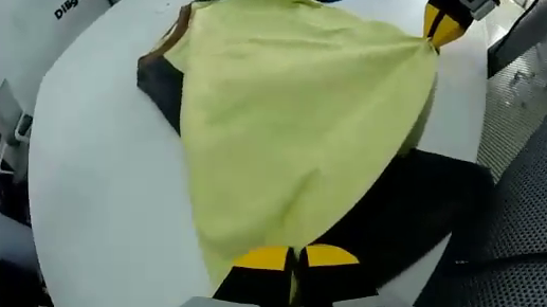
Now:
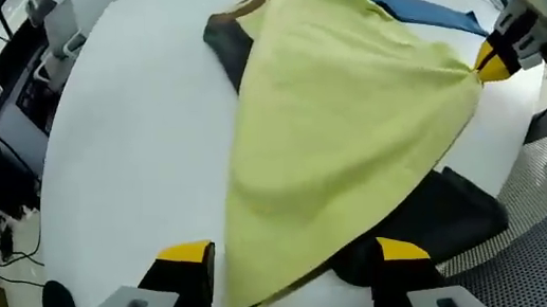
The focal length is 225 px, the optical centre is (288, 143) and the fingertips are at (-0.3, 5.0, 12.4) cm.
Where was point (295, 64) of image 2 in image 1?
[233, 85]
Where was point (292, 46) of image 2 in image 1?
[225, 66]
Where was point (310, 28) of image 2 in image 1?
[239, 41]
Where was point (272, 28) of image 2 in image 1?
[200, 53]
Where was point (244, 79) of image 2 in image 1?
[183, 118]
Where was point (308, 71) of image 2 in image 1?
[250, 89]
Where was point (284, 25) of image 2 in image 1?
[211, 47]
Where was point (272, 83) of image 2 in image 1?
[213, 114]
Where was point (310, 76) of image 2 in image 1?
[254, 94]
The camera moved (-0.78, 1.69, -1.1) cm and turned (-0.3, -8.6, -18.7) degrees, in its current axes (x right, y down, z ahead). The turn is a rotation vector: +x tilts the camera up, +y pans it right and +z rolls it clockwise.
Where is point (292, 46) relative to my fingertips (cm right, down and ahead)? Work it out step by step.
Same point in image 1: (225, 66)
Lens distortion: too large to triangulate
Estimated depth: about 22.5 cm
Right of the camera: about 0.5 cm
Down from the camera: about -10.4 cm
From the fingertips = (right, down, depth) - fingertips = (0.5, -10.4, 22.5) - (-0.3, 5.0, 12.4) = (0.8, -15.4, 10.1) cm
Between the fingers? no
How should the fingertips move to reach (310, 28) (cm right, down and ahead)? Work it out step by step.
Same point in image 1: (239, 41)
Lens distortion: too large to triangulate
Estimated depth: about 24.5 cm
Right of the camera: about 2.7 cm
Down from the camera: about -13.9 cm
From the fingertips = (right, down, depth) - fingertips = (2.7, -13.9, 24.5) - (-0.3, 5.0, 12.4) = (3.0, -18.9, 12.1) cm
Between the fingers? no
